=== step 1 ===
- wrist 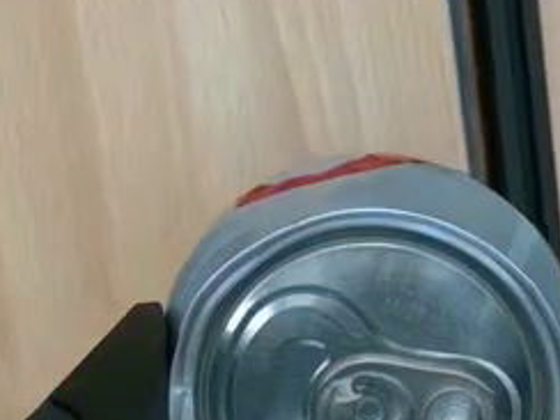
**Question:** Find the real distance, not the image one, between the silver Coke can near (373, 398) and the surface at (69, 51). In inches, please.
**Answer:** Approximately 7.2 inches

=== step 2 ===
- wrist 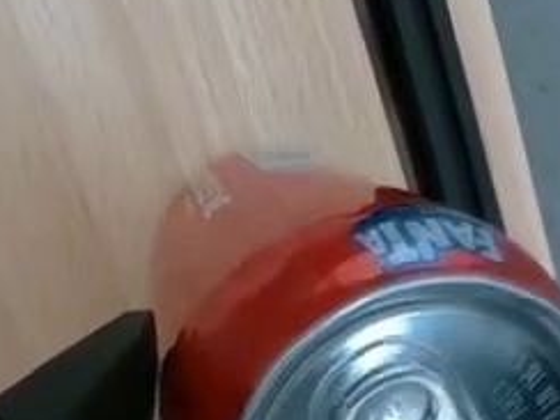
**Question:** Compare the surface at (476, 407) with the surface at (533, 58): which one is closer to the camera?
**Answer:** The surface at (476, 407)

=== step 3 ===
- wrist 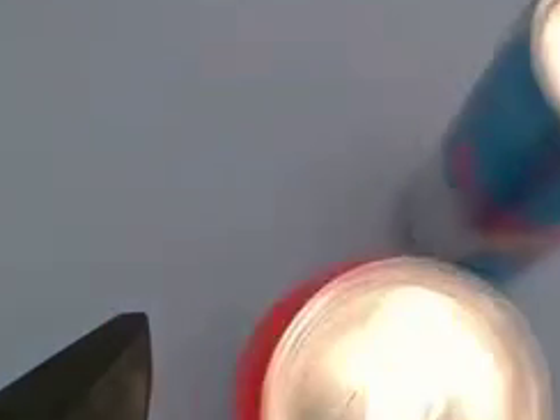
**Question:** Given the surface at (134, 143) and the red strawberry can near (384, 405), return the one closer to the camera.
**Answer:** The red strawberry can near (384, 405)

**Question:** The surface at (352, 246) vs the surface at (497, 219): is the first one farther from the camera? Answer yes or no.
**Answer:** Yes

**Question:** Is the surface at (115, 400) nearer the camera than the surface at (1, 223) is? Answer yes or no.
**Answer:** Yes

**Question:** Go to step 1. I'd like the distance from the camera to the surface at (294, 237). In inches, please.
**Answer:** Approximately 3.7 inches

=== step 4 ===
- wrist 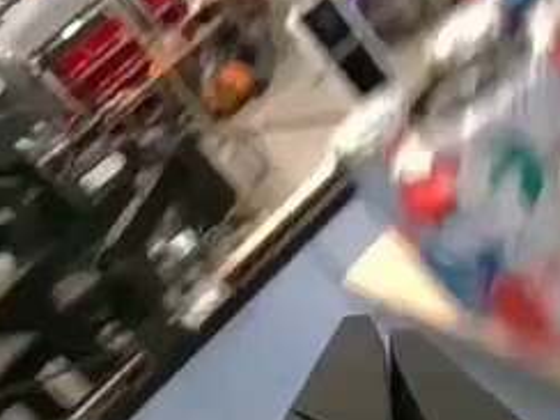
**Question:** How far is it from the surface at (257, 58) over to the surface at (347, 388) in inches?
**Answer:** Approximately 176.4 inches

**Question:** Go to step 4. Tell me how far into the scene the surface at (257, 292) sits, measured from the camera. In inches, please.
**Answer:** Approximately 33.9 inches

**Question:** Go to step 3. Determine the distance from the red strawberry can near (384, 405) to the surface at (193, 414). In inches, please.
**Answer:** Approximately 5.8 inches

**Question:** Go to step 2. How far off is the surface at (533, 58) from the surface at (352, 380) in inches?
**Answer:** Approximately 46.1 inches

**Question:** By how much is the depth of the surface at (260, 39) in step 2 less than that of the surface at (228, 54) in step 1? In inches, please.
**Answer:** 1.5 inches

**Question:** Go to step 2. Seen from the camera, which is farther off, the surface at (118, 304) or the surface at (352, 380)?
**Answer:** The surface at (118, 304)

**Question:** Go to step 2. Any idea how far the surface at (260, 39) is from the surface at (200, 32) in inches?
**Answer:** Approximately 0.6 inches

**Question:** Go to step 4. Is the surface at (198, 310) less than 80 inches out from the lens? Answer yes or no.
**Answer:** Yes

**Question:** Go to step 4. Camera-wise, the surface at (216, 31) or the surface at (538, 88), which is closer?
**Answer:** The surface at (538, 88)

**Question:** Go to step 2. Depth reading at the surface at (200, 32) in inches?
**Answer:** Approximately 8.0 inches

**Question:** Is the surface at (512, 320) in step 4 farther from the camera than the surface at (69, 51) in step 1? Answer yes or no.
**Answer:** Yes

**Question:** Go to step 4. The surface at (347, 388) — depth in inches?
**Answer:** Approximately 3.2 inches

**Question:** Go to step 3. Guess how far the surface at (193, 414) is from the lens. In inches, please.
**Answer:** Approximately 10.8 inches

